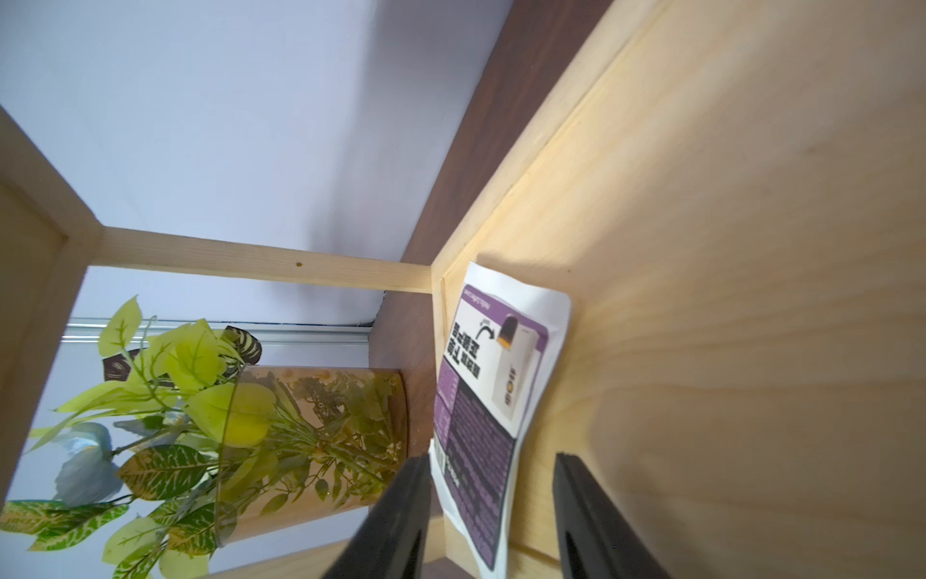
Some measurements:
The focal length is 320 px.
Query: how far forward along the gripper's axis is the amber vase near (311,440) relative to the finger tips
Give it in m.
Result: 0.156m along the approach axis.
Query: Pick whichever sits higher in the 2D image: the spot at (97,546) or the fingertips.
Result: In the 2D image, the fingertips appear higher than the spot at (97,546).
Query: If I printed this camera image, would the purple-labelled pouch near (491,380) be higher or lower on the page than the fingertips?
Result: In the camera image, the purple-labelled pouch near (491,380) appears higher than the fingertips.
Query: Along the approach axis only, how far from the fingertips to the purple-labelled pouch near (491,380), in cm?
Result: Around 4.8cm forward.
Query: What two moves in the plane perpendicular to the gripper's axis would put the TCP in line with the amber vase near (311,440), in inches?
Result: Shift 6.3in left and 6.8in down.
